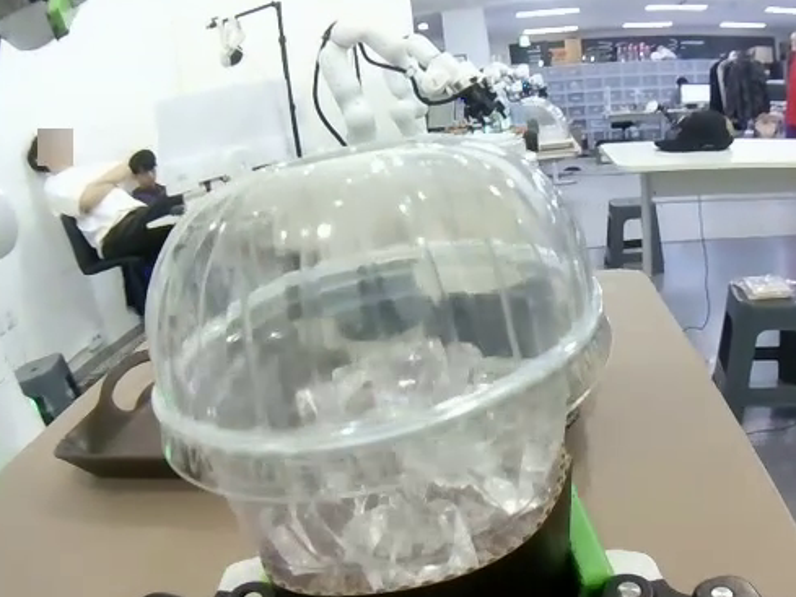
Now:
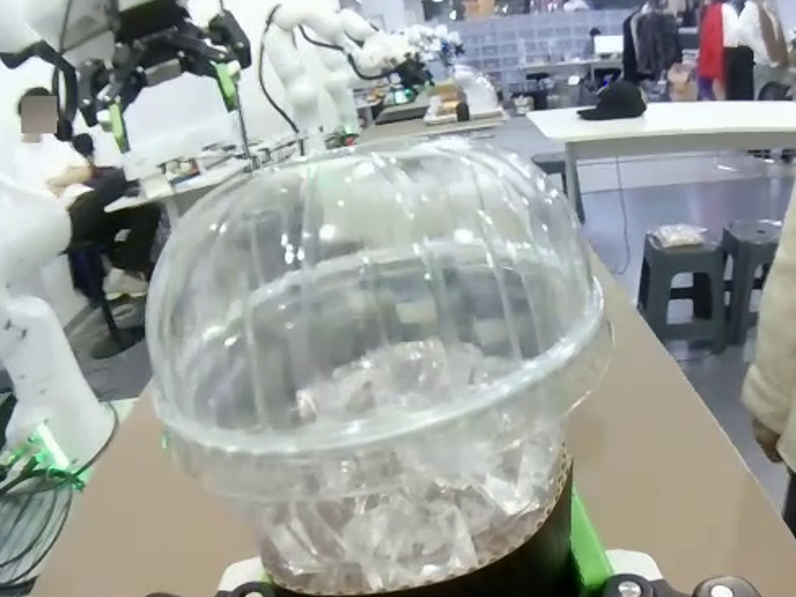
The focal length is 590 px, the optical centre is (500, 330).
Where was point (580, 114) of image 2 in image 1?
[658, 146]
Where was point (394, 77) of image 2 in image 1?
[459, 103]
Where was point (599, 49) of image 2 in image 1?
[686, 99]
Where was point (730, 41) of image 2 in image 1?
out of view
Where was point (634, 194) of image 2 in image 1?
[717, 245]
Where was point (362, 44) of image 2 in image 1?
[426, 68]
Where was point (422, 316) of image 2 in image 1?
moved
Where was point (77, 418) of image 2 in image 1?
[7, 443]
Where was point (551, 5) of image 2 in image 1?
[638, 54]
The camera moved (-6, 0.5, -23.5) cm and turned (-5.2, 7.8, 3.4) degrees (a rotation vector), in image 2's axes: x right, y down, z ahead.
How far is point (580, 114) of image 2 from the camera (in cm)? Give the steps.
Match in image 1: (658, 146)
Lens distortion: too large to triangulate
Depth by eye: about 191.8 cm
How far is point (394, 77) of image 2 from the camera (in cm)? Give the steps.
Match in image 1: (459, 103)
Lens distortion: too large to triangulate
Depth by eye: about 234.8 cm
